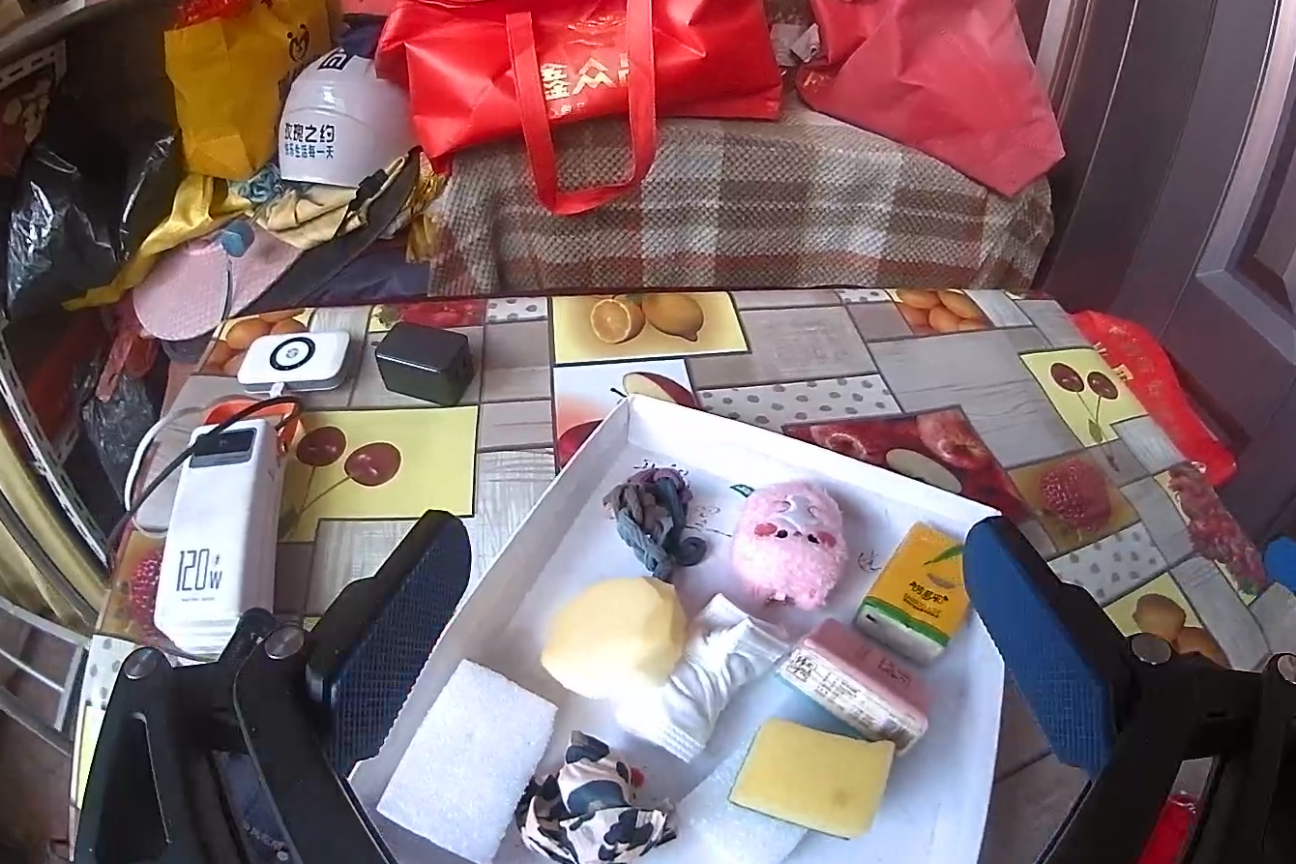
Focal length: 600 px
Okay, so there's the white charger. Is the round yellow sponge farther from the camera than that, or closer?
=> Closer
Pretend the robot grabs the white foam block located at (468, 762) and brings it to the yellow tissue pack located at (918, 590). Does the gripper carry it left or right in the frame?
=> Right
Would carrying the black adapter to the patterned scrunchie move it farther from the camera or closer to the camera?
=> Closer
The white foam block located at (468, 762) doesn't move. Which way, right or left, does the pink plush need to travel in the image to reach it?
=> Left
